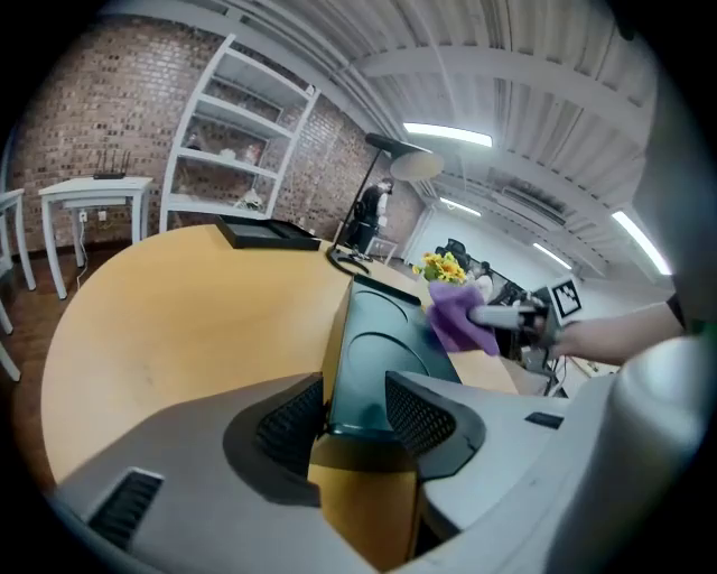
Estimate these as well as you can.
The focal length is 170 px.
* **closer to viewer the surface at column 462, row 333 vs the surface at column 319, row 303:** surface at column 462, row 333
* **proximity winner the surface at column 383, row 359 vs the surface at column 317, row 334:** surface at column 383, row 359
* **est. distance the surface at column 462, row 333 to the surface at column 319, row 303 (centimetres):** 25.3
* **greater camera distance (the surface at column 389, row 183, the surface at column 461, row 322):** surface at column 389, row 183
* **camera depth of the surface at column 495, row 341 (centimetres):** 20.8
